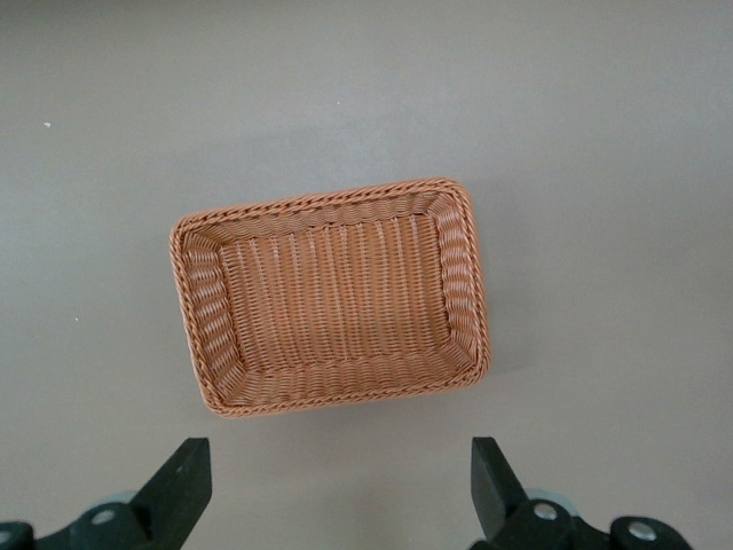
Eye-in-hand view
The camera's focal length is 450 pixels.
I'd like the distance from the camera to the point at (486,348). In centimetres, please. Roughly 50.8 cm.
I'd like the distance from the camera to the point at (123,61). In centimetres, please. Roughly 52.7 cm.
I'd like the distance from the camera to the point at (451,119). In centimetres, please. Roughly 53.6 cm.
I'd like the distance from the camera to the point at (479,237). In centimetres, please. Roughly 55.5 cm.
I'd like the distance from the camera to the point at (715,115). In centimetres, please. Roughly 53.4 cm.
